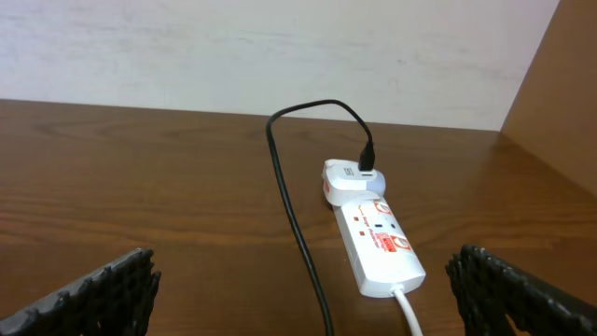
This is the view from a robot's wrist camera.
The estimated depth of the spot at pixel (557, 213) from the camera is 43.3 cm.
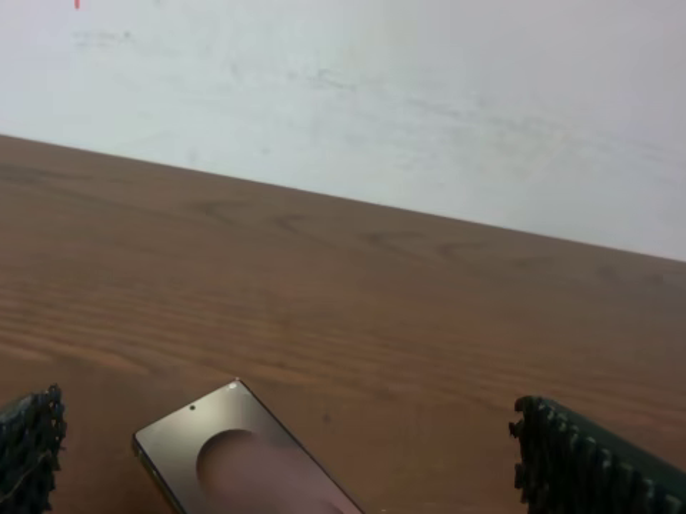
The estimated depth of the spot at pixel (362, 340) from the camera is 38.9 cm.
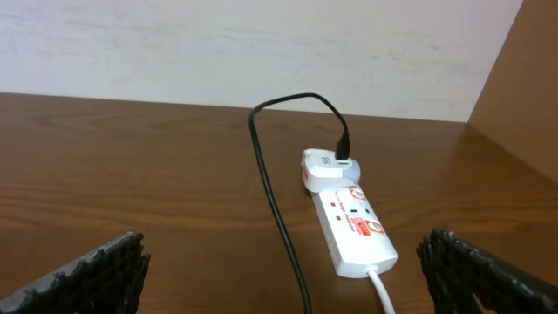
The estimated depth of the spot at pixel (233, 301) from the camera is 25.1 cm.
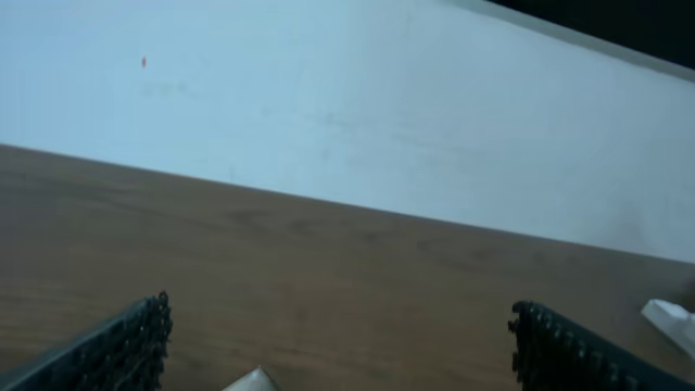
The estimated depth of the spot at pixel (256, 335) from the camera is 33.7 cm.
